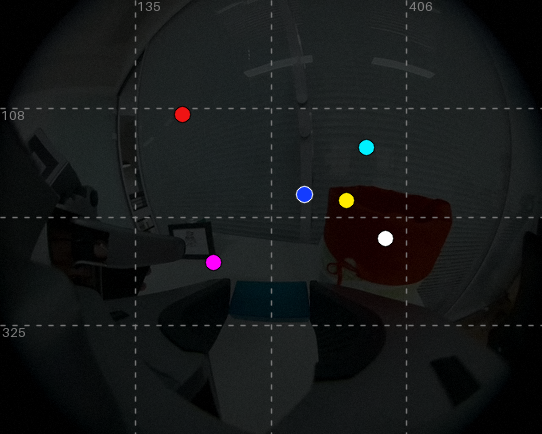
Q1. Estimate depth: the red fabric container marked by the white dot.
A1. 89 millimetres

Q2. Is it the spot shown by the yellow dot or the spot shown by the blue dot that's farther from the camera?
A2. the spot shown by the blue dot

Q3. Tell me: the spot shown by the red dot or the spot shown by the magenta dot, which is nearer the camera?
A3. the spot shown by the magenta dot

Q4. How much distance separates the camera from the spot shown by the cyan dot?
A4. 281 millimetres

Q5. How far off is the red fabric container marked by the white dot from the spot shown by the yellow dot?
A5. 57 millimetres

